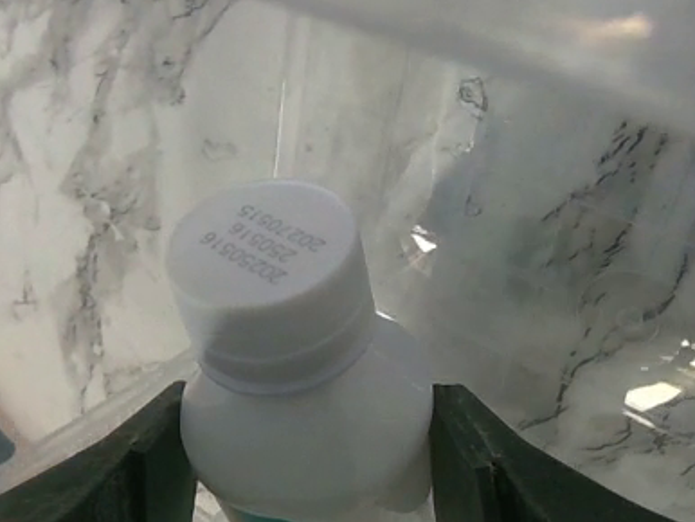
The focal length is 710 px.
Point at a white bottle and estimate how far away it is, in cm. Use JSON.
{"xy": [299, 414], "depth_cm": 11.6}
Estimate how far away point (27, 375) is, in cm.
32.0
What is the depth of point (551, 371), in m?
0.170
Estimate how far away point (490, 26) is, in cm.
14.4
